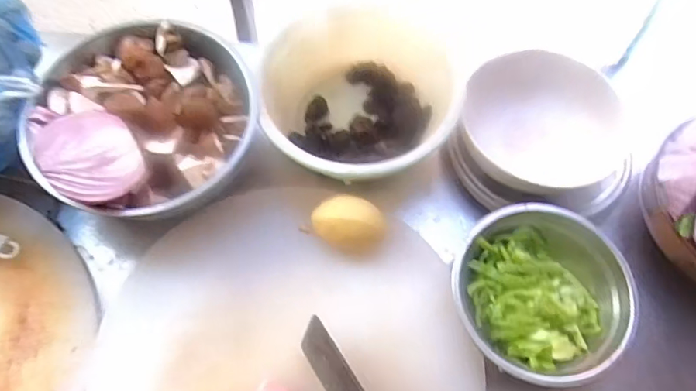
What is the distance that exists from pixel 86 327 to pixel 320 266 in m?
0.239

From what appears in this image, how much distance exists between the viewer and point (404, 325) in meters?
0.493

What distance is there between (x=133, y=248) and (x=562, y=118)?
1.638ft

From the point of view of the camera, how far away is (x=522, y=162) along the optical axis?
23.03 inches

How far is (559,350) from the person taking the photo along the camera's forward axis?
17.95 inches

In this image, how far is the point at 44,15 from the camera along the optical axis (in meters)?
0.825

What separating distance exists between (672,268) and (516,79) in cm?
25.7

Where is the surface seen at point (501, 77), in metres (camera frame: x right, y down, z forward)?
(0.173, -0.134, 0.568)

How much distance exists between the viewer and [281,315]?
1.616 feet

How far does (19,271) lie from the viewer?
0.510m

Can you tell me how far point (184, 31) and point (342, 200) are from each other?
0.260 meters

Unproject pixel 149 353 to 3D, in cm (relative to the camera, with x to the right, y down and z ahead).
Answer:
(-19.3, 15.4, 47.9)

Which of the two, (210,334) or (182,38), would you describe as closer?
(210,334)

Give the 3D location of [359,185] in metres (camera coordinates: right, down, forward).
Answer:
(0.013, -0.011, 0.563)

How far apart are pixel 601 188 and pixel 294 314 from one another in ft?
1.203

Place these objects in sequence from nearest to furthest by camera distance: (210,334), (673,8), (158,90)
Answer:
(210,334) < (158,90) < (673,8)

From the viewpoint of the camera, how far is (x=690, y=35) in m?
1.212

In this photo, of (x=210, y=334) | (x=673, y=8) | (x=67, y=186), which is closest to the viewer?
(x=67, y=186)

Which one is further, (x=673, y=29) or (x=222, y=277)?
(x=673, y=29)

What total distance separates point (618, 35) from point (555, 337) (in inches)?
16.25

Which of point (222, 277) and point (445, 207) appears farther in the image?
point (445, 207)

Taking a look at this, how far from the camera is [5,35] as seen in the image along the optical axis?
516 mm

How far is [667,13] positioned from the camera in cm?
126.0
